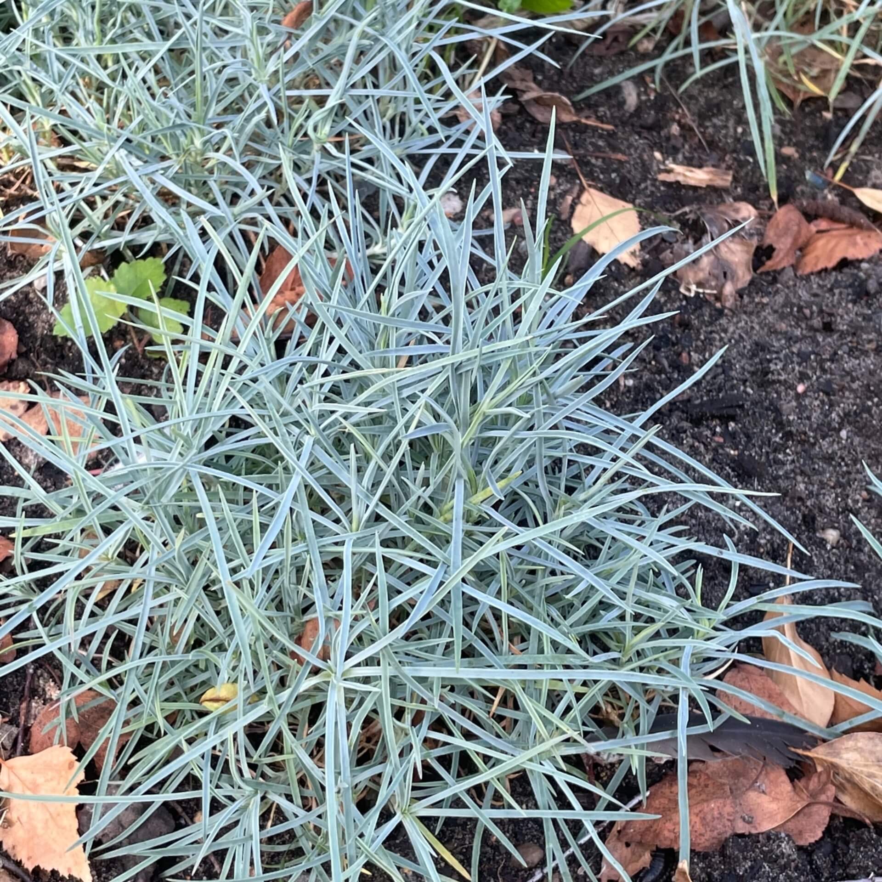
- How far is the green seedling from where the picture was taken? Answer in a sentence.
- From the look of it, the green seedling is 0.550 meters from the camera.
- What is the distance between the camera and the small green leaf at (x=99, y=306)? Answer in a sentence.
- The camera is separated from the small green leaf at (x=99, y=306) by 0.541 meters.
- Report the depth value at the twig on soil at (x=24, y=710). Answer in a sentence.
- From the viewpoint of this photo, the twig on soil at (x=24, y=710) is 0.494 meters away.
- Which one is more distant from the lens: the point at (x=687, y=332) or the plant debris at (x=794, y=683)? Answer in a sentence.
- Comparing the point at (x=687, y=332) with the plant debris at (x=794, y=683), the object at greater depth is the point at (x=687, y=332).
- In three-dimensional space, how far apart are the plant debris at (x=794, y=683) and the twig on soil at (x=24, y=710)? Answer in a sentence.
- Going straight from the plant debris at (x=794, y=683) to the twig on soil at (x=24, y=710) covers 0.313 meters.
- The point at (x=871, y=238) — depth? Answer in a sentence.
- The depth at the point at (x=871, y=238) is 0.640 meters.
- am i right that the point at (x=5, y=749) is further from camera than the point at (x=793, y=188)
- No
